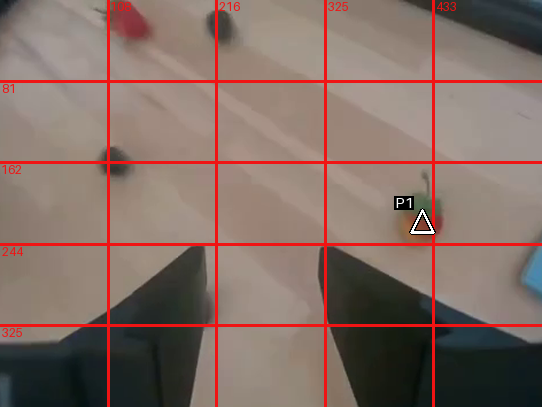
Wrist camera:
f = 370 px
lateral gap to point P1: Right: 10.6 cm.
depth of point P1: 23.0 cm.
